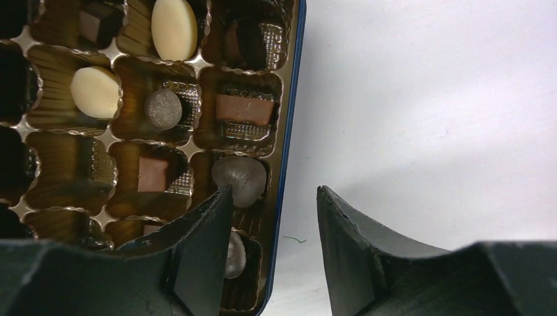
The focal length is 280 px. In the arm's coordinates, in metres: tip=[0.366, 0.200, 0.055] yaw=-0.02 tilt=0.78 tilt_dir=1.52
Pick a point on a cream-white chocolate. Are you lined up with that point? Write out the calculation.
Cream-white chocolate: pixel (173, 19)
Spot straight below the gripper: (274, 190)
Gap right in the image: about -0.056 m
Gap up in the image: about 0.092 m
Image right, in the arm's axes = (cos(yaw), sin(yaw)) = (cos(-0.02), sin(-0.02)) = (1.000, -0.020)
Image up, in the arm's axes = (-sin(yaw), cos(yaw)) = (0.020, 1.000)
Move = gap right * image right + gap up * image up = -0.056 * (1.000, -0.020) + 0.092 * (0.020, 1.000) = (-0.054, 0.093) m
New position = tip + move = (0.366, 0.200) + (-0.054, 0.093) = (0.312, 0.293) m
Length of the move = sqrt((-0.054)^2 + 0.093^2) = 0.108 m
Lined up (within 0.02 m)? 0.108 >= 0.02, so no
